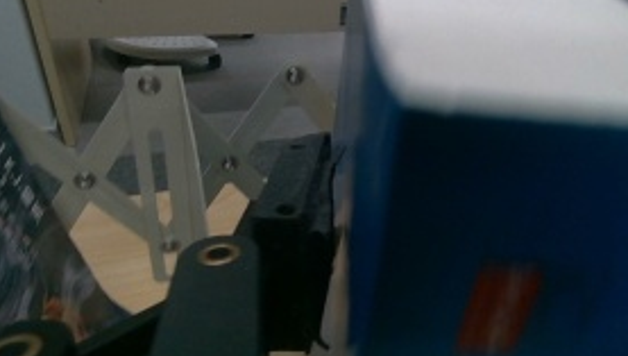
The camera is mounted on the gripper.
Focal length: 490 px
Q1. depth from camera for the blue book @ <520, 214>
[mm]
A1. It's about 46 mm away.

Q2. From the camera's point of view, is the spot at <128, 21> or the spot at <182, 327> farther away?
A2. The farther one is the spot at <128, 21>.

Q3. how far away is the spot at <221, 178> from the camera in this shot
[mm]
A3. Approximately 273 mm.

Q4. Can you tell how far the spot at <62, 153> is from the camera, in mm?
A4. Its depth is about 236 mm.

Q5. What is the distance between the camera and the spot at <225, 103>, in mm?
A5. Depth: 1741 mm.

